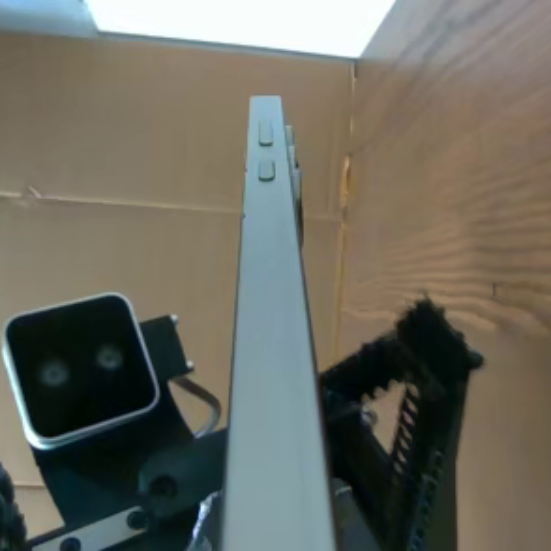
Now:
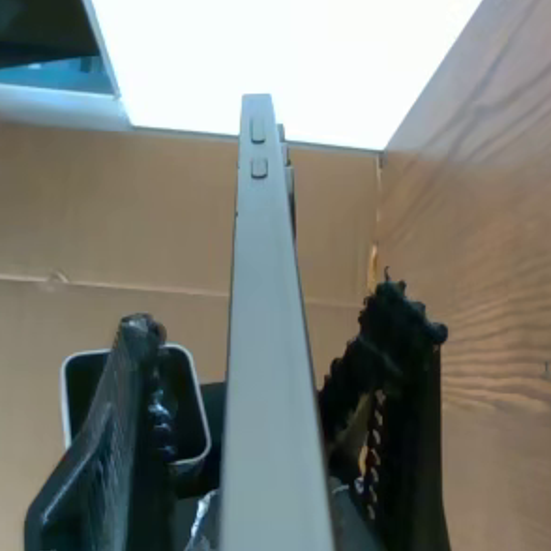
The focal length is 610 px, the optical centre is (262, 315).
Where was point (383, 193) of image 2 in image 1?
[357, 104]
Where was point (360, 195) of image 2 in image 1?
[334, 106]
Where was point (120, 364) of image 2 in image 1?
moved
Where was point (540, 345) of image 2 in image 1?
[490, 268]
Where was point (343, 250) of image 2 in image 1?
[317, 163]
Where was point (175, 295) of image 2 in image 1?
[148, 209]
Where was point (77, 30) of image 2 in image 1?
out of view
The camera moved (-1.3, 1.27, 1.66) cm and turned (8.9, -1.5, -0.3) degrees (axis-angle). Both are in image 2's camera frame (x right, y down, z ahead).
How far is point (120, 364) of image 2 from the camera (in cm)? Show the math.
Same point in image 1: it moved, so can't triangulate
Depth ≈ 9.9 cm
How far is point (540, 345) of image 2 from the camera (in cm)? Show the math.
Same point in image 1: (490, 268)
Lens distortion: small
Without the rotation = (490, 268) rotated by (-8.9, 1.5, 0.3) degrees = (508, 364)
Parallax in x = 508 - 540 = -32 px
Pixels from centre = 508 - 262 = 246 px
Depth = (focal length * move right - pixels from centre * move ahead) / parallax = (610 * (-1.3) - 246 * 1.66) / (-32) = (-793 - 408.36) / (-32) = -1201.36 / (-32) = 37.5 cm
